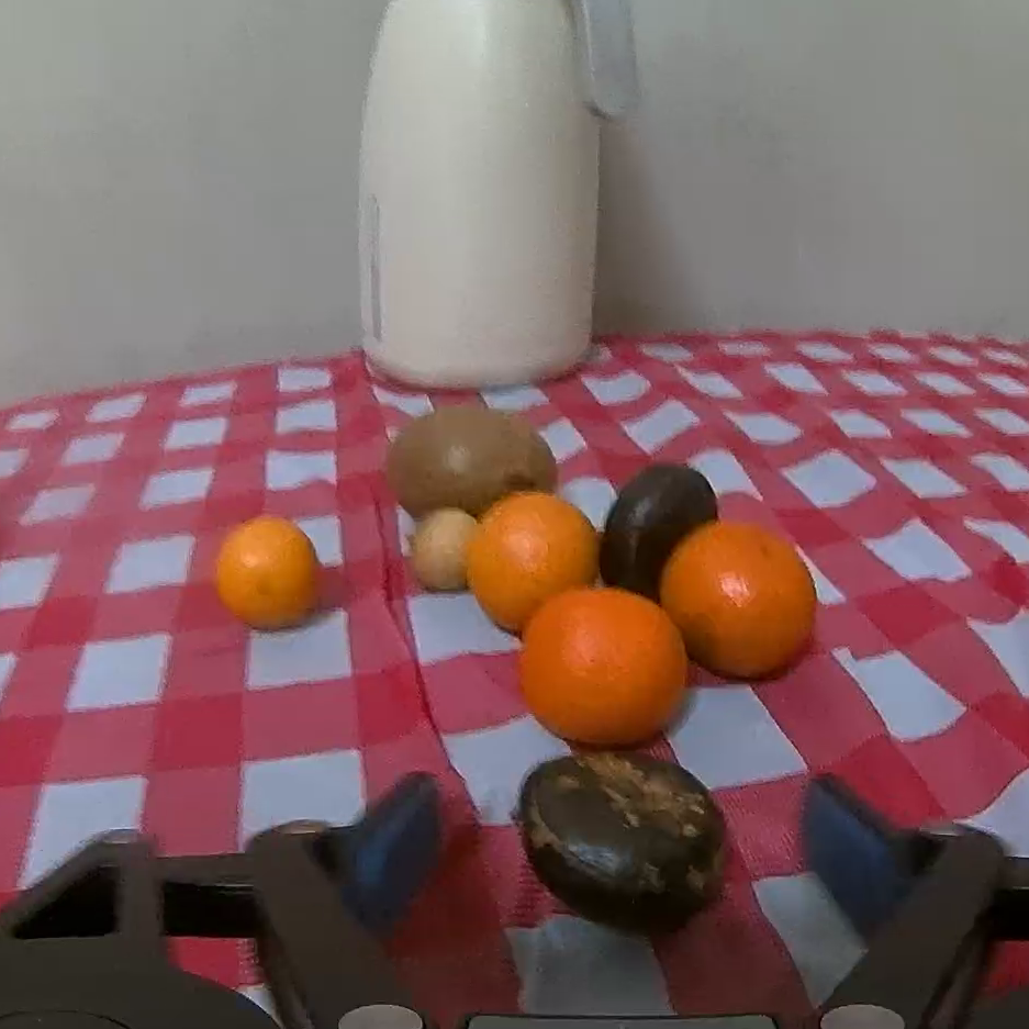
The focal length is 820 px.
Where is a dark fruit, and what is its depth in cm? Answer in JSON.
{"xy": [624, 854], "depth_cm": 12.2}
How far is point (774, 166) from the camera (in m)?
0.51
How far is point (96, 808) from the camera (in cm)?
16.0
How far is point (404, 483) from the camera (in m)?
0.26
